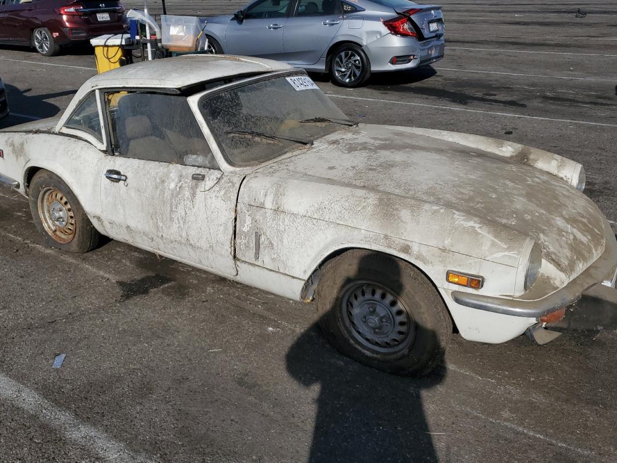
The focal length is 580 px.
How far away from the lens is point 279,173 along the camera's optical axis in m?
3.51

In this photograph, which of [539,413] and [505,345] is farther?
[505,345]

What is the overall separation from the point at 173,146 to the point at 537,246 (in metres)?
2.34

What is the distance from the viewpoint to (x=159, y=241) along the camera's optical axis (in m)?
3.96

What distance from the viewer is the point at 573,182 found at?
4.07m

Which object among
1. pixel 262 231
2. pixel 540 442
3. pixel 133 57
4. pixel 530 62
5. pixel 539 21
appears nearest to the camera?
pixel 540 442

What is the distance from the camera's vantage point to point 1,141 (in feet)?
16.2

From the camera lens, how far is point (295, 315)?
3.91 metres

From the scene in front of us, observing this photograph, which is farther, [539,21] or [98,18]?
[539,21]

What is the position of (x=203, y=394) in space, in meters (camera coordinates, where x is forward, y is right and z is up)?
(3.19, -0.57, -0.88)

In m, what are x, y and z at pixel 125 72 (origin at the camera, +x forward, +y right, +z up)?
(4.29, -1.36, 1.18)

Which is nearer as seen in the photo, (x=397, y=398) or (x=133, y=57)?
(x=397, y=398)

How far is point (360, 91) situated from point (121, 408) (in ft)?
27.6

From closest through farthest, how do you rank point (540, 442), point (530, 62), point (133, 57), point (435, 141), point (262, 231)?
point (540, 442)
point (262, 231)
point (435, 141)
point (133, 57)
point (530, 62)

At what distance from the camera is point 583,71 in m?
12.0

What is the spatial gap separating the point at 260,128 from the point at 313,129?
1.61ft

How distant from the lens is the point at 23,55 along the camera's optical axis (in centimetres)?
1497

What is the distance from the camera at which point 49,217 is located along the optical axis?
15.6 feet

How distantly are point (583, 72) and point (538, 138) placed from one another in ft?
18.0

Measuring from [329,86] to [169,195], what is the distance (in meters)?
7.77

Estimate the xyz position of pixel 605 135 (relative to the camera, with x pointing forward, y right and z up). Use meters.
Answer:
(7.70, 3.92, 1.26)

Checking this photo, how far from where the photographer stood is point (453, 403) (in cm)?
310

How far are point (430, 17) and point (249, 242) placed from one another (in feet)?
27.2
